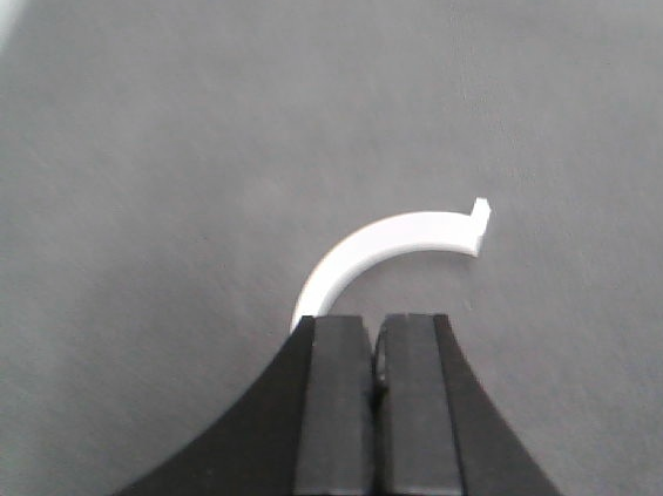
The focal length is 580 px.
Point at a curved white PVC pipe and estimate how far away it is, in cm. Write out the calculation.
Pixel: (405, 232)
Opposite edges: (303, 287), (490, 213)
Size in pixels = √((490 - 303)² + (287 - 213)²) = 201 px
Actual size ≈ 14.0 cm
Distance = focal length × actual size / size in pixels = 580 × 14.0 / 201 = 40.4 cm
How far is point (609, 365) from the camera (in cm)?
34.8
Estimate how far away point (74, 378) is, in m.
0.34
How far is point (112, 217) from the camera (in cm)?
40.2
